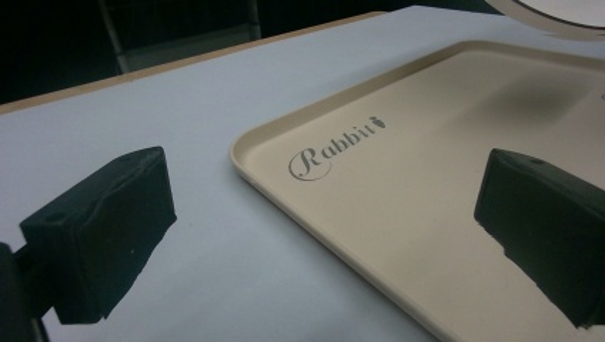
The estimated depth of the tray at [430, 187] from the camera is 7.6 inches.
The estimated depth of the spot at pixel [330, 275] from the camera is 5.7 inches.
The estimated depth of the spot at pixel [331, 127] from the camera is 10.1 inches.
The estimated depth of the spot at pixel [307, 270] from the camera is 5.9 inches.
